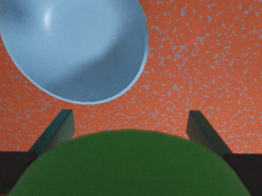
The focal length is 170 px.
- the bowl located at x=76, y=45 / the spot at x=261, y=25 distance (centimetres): 19.5
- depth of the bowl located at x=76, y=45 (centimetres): 19.2
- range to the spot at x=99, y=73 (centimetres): 20.2
